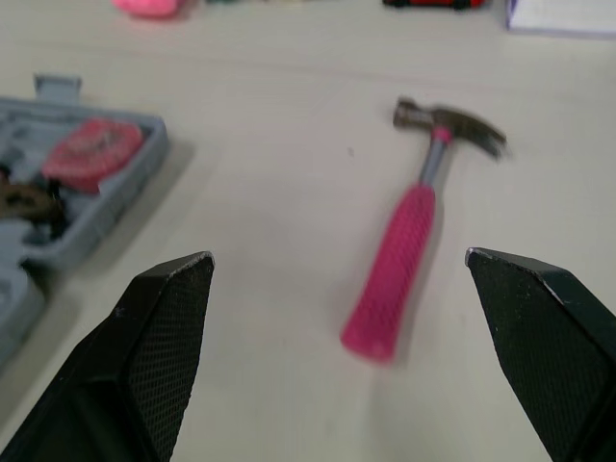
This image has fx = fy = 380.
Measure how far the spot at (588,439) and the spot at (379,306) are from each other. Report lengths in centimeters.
about 10.5 cm
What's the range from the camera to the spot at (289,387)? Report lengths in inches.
about 5.9 in
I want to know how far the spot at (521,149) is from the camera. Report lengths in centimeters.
about 22.7 cm
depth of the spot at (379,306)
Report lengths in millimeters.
about 164 mm
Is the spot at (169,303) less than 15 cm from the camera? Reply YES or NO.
YES
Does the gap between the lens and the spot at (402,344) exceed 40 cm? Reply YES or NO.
NO
